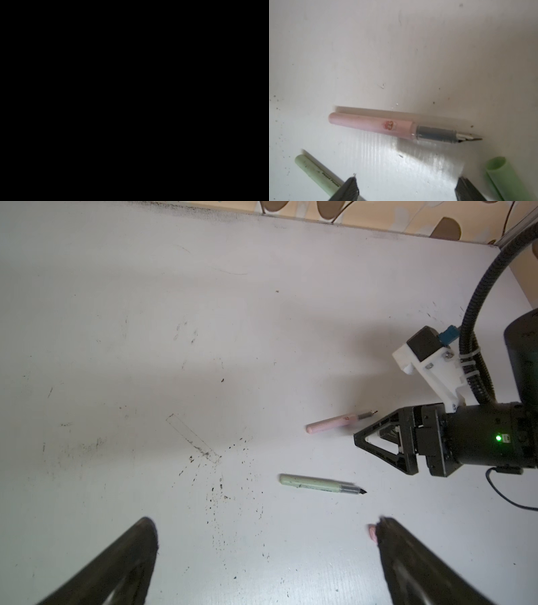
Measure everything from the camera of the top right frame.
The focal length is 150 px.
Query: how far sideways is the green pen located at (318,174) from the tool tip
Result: 9 cm to the left.
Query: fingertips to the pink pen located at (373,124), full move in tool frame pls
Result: 2 cm to the left, 2 cm up, 3 cm forward.
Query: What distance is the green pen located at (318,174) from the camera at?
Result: About 15 cm.
